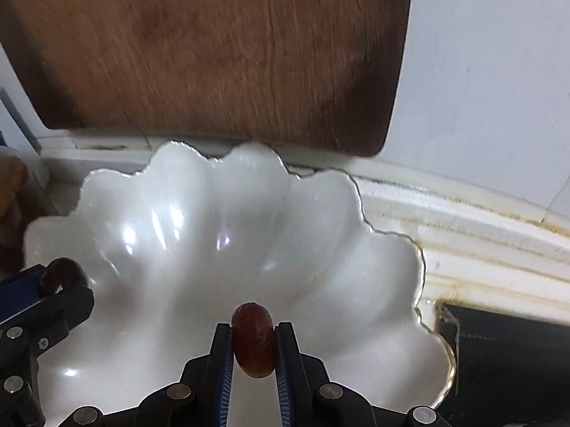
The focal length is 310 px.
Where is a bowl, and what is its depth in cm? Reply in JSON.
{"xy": [173, 230], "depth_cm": 23.0}
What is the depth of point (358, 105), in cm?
12.7
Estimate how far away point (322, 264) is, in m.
0.20
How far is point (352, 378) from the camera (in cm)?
16.6
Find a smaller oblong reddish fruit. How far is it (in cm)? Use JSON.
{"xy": [253, 345], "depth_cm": 11.1}
